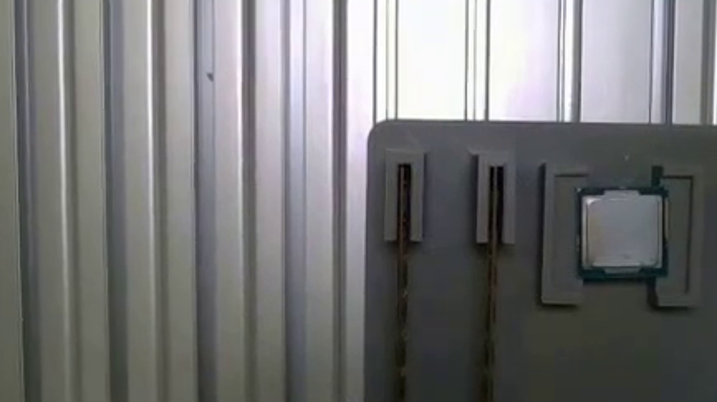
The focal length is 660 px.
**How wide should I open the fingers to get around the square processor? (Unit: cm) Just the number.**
3.5

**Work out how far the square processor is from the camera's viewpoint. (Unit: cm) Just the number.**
26.1

